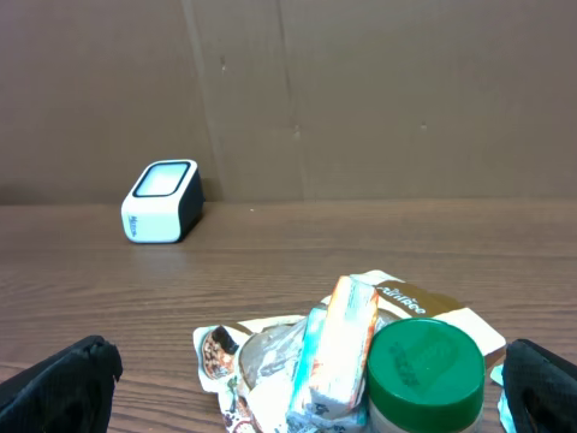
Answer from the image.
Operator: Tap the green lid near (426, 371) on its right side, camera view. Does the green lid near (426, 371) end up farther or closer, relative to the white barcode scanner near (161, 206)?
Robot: closer
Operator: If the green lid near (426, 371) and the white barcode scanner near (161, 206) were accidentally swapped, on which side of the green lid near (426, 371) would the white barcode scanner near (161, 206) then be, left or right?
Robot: right
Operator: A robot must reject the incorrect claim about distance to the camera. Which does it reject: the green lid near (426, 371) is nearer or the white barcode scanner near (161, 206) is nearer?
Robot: the white barcode scanner is nearer
